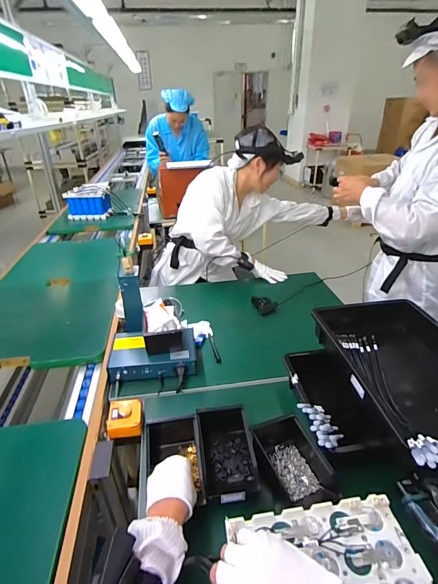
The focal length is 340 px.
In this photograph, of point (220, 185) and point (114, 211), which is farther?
point (114, 211)

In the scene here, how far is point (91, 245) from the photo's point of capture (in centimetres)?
197.8

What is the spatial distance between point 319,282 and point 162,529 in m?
1.057

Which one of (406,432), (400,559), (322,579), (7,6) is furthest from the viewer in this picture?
(7,6)

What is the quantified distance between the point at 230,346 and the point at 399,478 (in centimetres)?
51.8

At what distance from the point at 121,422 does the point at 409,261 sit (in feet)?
3.361

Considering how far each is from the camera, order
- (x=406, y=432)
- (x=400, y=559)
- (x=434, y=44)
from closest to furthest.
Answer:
(x=400, y=559)
(x=406, y=432)
(x=434, y=44)

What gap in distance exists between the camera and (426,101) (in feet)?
3.260

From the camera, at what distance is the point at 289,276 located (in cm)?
137.9

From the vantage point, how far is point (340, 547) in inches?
16.85

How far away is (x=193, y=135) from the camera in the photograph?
94.31 inches

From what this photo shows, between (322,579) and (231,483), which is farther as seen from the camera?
(231,483)

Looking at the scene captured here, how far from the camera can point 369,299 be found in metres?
1.284

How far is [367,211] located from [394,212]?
0.085 meters

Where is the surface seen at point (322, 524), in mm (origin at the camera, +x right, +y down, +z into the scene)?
(141, 317, 459)

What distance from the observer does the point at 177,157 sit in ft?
7.968

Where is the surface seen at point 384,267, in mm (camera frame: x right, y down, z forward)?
(595, -89, 1208)

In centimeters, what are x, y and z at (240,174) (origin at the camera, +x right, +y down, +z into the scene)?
(8.6, -46.4, 133.3)

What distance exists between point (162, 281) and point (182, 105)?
135.9cm

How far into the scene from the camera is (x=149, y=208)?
2.266 meters

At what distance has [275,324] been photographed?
109.2 centimetres

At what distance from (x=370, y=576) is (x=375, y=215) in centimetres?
91.1

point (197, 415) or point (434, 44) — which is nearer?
point (197, 415)
